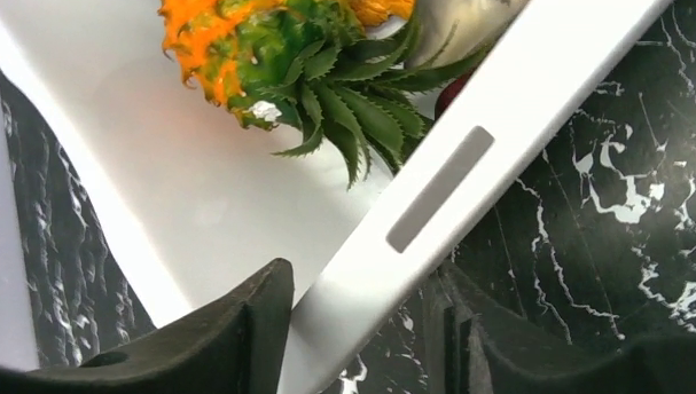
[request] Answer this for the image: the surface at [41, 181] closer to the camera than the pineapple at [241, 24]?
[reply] Nope.
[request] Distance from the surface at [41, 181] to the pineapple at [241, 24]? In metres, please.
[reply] 0.398
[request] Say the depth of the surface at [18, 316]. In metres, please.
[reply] 0.538
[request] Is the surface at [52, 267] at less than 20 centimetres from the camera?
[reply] Nope.
